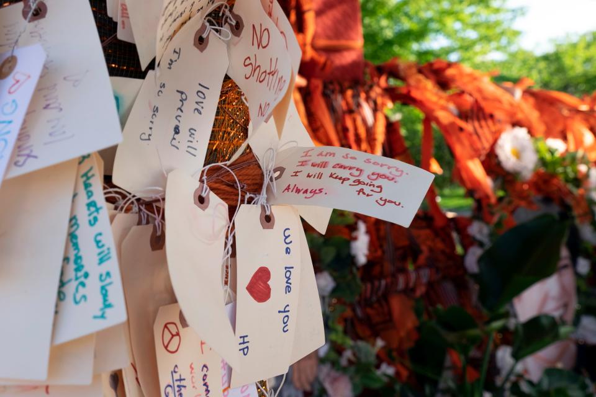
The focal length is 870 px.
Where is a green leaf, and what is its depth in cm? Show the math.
Location: (520, 260)
Edge pixels: (480, 299), (560, 220)
Size in pixels = sqrt((560 - 480)^2 + (299 - 220)^2) = 112 px
Physical size ≈ 13.3 cm
Distance = focal length * physical size / size in pixels = 870 * 13.3 / 112 = 103.3 cm
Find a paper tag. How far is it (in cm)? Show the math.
Location: (203, 273)
Edge pixels: (179, 169), (234, 366)
Size in pixels = sqrt((234 - 179)^2 + (366 - 169)^2) = 205 px
Physical size ≈ 10.5 cm
Distance = focal length * physical size / size in pixels = 870 * 10.5 / 205 = 44.6 cm
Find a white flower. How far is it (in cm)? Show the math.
Location: (516, 152)
Edge pixels: (508, 130), (528, 178)
Size in pixels = sqrt((528 - 508)^2 + (178 - 130)^2) = 52 px
Physical size ≈ 6.5 cm
Distance = focal length * physical size / size in pixels = 870 * 6.5 / 52 = 108.8 cm
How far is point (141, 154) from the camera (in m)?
0.45
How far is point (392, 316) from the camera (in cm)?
94.7
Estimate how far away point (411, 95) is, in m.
0.96
